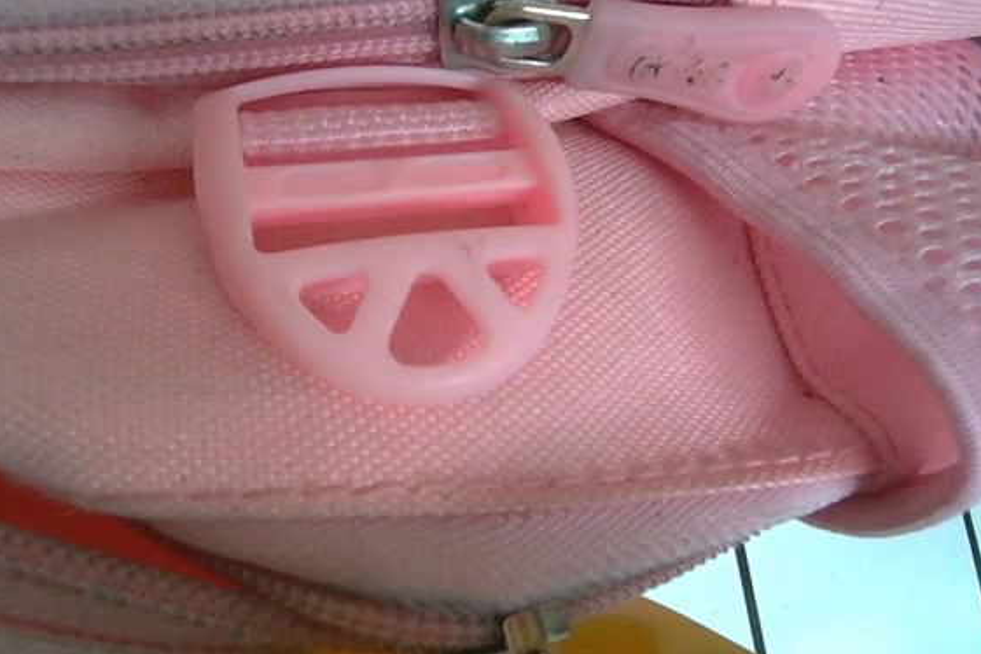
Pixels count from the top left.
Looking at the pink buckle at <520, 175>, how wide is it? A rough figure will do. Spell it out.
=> three centimetres
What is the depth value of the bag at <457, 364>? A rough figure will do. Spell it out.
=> six centimetres
